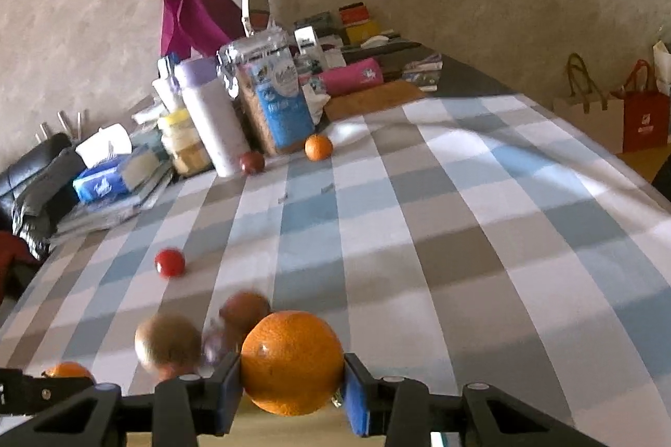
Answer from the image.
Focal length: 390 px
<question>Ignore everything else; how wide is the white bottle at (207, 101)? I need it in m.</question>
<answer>Approx. 0.064 meters.</answer>
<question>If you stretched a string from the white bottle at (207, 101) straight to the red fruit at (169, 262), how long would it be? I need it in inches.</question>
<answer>Approx. 10.7 inches.</answer>
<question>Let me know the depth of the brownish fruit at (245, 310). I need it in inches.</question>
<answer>Approx. 11.6 inches.</answer>
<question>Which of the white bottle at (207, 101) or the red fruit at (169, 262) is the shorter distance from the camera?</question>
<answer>The red fruit.</answer>
